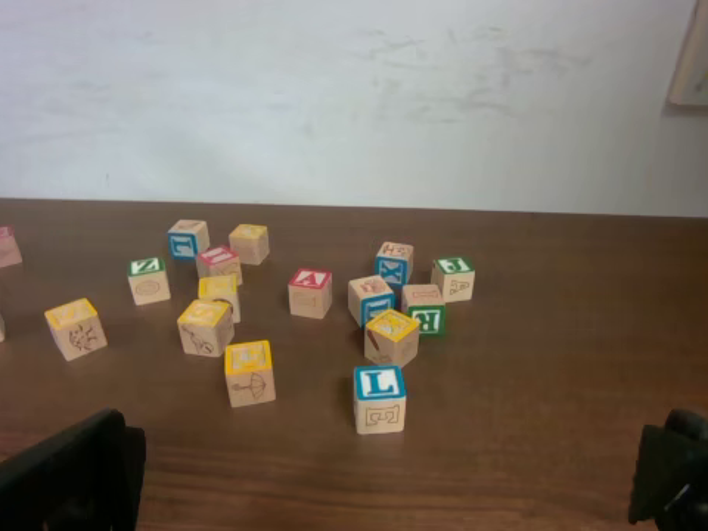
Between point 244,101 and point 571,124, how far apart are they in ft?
1.330

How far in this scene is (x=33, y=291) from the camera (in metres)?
0.459

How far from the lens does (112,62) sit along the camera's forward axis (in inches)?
22.47

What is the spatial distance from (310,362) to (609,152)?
1.574 ft

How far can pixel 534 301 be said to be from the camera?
445 millimetres

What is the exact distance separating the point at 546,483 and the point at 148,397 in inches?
10.50

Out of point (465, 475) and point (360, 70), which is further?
point (360, 70)

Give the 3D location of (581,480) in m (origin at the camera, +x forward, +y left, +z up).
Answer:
(0.277, -0.134, -0.126)

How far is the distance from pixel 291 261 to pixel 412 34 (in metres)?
0.293

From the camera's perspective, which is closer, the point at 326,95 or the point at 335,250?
the point at 335,250

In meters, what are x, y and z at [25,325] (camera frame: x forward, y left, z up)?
(0.412, 0.280, -0.051)

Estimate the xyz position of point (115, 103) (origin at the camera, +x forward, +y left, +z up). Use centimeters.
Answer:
(59.5, 29.5, 20.0)

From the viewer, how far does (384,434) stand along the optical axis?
0.308m

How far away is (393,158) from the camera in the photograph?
615mm

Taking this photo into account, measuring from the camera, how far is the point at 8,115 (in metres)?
0.608

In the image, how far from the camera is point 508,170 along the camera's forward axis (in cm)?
61.7

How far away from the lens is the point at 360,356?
14.85 inches

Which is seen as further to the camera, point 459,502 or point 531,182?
point 531,182

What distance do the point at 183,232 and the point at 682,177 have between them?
62.4 cm

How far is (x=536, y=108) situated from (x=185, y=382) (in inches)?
19.57

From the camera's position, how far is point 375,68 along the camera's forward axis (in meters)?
0.562

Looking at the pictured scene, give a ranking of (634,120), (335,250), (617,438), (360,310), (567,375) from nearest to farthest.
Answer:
(617,438) → (567,375) → (360,310) → (335,250) → (634,120)

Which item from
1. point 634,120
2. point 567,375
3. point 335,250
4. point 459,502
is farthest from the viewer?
point 634,120
